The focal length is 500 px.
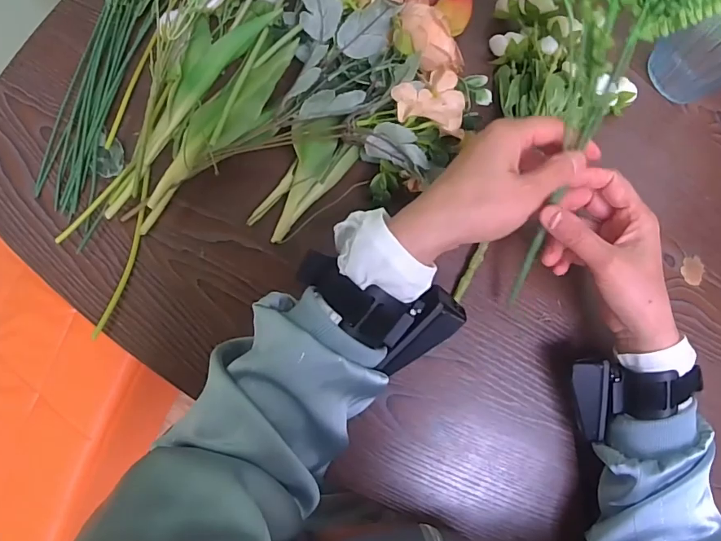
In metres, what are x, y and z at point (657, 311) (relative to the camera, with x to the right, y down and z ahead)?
(0.198, 0.032, 0.294)

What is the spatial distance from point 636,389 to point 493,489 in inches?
5.32

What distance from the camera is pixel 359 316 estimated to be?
0.950ft

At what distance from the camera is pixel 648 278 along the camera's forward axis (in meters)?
0.294

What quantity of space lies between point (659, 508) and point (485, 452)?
143mm

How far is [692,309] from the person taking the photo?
15.32 inches

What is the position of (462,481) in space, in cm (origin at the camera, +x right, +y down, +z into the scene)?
(7.3, 16.6, 35.9)

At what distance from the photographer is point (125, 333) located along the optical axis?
36.8cm

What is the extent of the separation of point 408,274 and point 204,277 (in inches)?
6.83

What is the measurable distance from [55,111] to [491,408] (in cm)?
46.2

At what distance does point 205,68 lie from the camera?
0.380 meters

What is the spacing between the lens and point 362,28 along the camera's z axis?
338mm

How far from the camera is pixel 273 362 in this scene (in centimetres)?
28.3

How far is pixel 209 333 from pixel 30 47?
36.6 centimetres

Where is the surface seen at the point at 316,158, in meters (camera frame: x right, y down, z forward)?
(-0.035, -0.086, 0.380)

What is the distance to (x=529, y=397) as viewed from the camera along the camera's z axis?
14.70 inches

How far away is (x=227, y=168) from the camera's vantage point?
1.304 feet
